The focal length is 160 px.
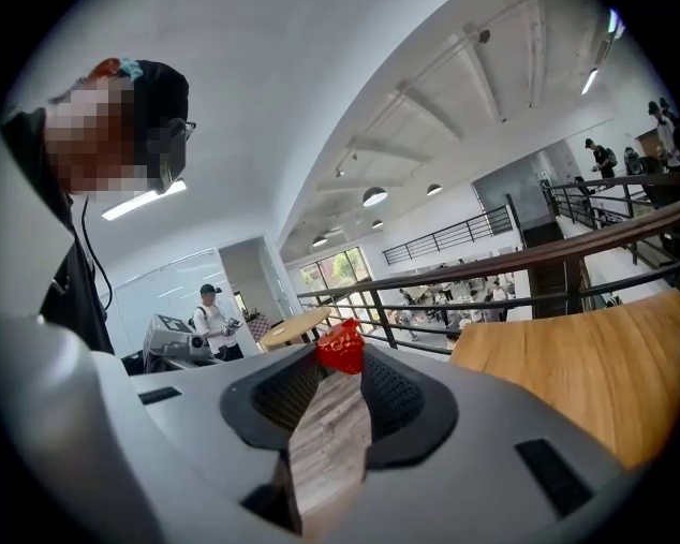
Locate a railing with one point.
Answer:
[511, 266]

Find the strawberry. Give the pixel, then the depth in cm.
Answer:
(342, 346), 10.9 cm

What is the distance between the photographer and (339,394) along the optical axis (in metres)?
1.088

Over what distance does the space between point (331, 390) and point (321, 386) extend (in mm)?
123

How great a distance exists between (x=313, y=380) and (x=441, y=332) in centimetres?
86.1

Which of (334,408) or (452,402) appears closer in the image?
(452,402)

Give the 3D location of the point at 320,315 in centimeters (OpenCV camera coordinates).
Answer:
(-17.1, 38.0, 136.6)

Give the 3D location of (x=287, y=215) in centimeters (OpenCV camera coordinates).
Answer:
(-47.6, -52.0, 140.2)

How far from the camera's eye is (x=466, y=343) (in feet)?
1.353

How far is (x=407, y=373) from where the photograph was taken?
6.8 centimetres

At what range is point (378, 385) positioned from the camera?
8.3 cm

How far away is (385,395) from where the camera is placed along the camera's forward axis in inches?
3.00

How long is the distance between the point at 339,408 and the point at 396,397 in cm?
126.2

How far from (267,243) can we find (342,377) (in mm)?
1730

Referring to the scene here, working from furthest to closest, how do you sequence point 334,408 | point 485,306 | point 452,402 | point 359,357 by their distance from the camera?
point 334,408 → point 485,306 → point 359,357 → point 452,402

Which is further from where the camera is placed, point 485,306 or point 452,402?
point 485,306

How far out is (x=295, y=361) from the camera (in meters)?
0.084

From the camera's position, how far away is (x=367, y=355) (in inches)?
3.86

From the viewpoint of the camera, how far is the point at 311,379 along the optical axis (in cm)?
9.6
